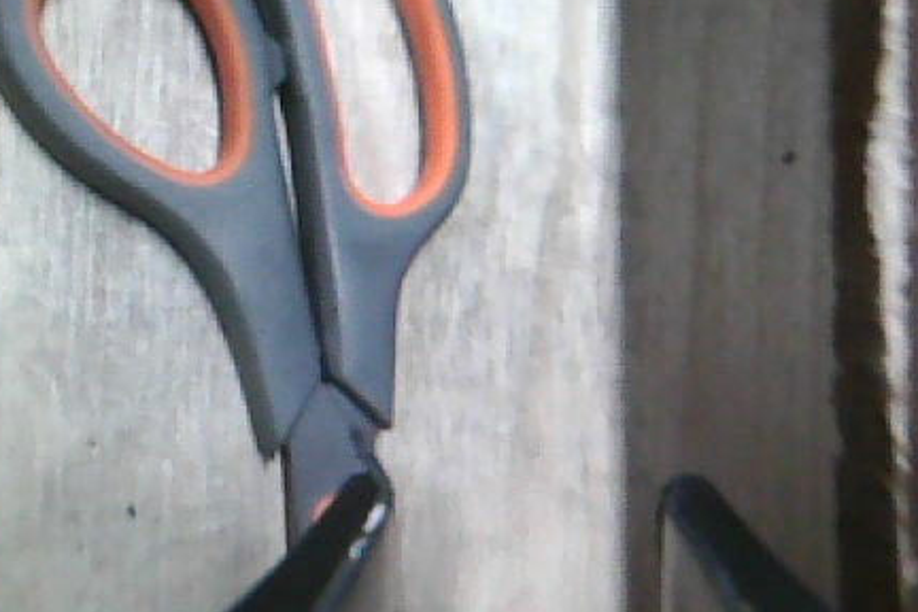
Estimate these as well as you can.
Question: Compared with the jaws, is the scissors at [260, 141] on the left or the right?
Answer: left

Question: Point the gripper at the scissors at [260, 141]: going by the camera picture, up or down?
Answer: up

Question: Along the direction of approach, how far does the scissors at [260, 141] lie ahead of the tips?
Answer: 78 millimeters

